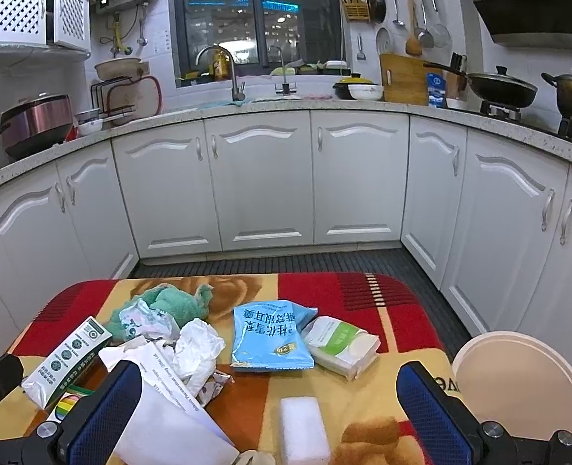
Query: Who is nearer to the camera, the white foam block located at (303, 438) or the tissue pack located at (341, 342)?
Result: white foam block
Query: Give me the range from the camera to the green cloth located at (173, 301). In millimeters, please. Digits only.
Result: 316
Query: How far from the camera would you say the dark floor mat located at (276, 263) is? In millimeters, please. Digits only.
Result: 1477
